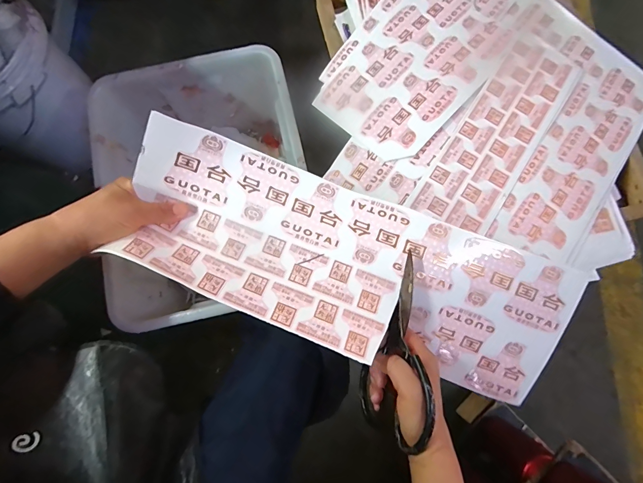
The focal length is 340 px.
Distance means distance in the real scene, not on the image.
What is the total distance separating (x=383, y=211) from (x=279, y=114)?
495 mm

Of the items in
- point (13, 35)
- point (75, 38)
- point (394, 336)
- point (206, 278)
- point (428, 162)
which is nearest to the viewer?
point (206, 278)

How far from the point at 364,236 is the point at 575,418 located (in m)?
0.860

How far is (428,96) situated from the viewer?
500mm

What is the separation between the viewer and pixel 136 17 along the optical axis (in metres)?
1.174

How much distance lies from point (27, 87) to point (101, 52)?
0.568m

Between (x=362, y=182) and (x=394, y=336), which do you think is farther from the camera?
(x=362, y=182)

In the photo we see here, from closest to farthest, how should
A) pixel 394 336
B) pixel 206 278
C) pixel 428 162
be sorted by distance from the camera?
pixel 206 278, pixel 394 336, pixel 428 162

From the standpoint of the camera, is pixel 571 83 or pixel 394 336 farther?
pixel 571 83

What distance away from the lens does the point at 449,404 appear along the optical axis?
0.871 meters

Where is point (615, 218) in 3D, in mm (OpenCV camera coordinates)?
(418, -33, 488)

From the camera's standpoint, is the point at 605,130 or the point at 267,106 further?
the point at 267,106

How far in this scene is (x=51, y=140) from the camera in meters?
0.905

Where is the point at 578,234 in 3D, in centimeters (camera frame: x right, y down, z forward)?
(35.5, -1.0, 47.2)

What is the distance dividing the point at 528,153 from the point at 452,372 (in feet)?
1.061

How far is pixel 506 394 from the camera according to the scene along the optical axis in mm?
425

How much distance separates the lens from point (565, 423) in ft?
2.807

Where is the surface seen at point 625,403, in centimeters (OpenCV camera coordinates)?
(77.1, 41.2, 87.0)

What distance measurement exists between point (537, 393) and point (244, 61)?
1123 mm

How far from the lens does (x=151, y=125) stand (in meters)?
0.349

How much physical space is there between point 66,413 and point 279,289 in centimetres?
39.1

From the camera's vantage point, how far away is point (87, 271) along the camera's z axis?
688mm

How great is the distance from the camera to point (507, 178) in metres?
0.478
